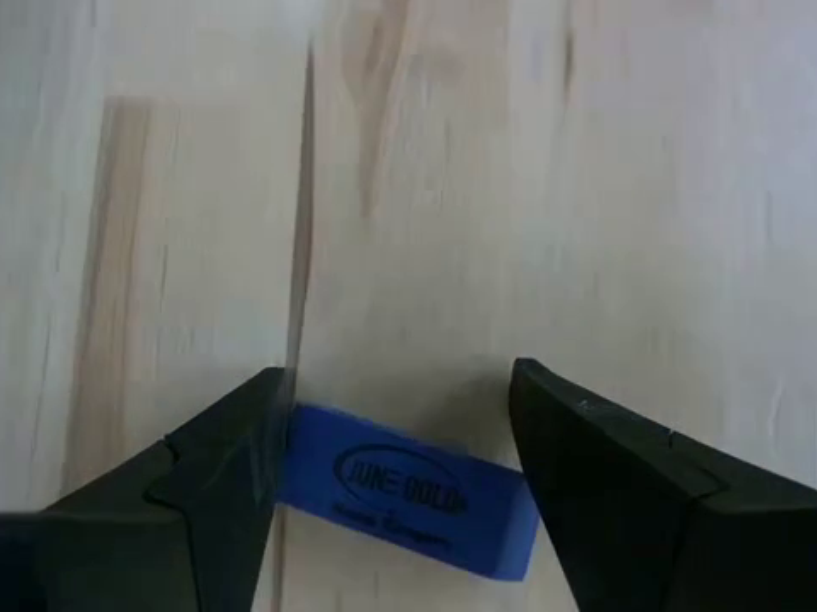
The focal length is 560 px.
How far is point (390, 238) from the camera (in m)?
0.105
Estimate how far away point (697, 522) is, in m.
0.059
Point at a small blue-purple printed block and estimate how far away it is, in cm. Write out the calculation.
Location: (405, 488)
Edge pixels: (286, 450), (535, 536)
Size in the image = sqrt((535 - 286)**2 + (536 - 450)**2) = 263 px
Real size ~ 4.5 cm
Distance = focal length * real size / size in the image = 560 * 4.5 / 263 = 9.6 cm
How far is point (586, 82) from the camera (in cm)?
10.8
